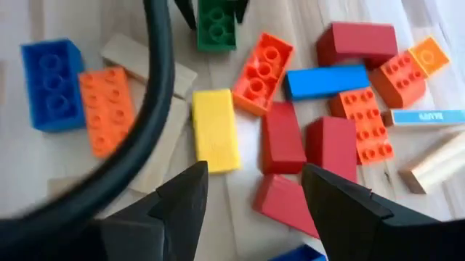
<question>If you removed whichever of the yellow block at x=216, y=147 or the orange brick at x=109, y=107 is further left in the image, which would remain?</question>
<answer>the yellow block</answer>
<question>A scanner reads this picture one horizontal line at a time, beginning with the top line. Which of the red block at x=285, y=159 or the small blue block at x=318, y=83 does it reach first?</question>
<answer>the small blue block</answer>
<question>With x increasing toward the image's left edge, which of the yellow block at x=216, y=147 or the orange brick at x=109, y=107 has the larger x?</question>
<answer>the orange brick</answer>
<question>Which way should the wrist camera pan, right or left, to bring the small blue block at x=318, y=83 to the middle of the image?</question>
<answer>right</answer>
